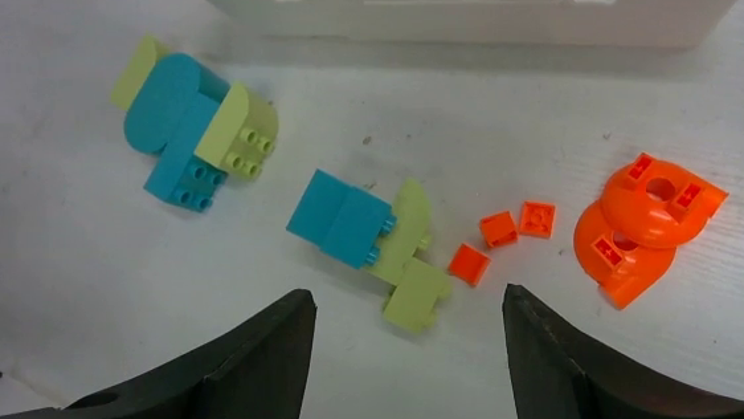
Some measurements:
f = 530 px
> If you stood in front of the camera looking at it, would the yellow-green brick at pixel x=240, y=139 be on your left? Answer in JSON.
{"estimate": "no"}
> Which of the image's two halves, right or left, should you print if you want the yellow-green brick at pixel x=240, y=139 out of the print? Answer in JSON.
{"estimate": "right"}
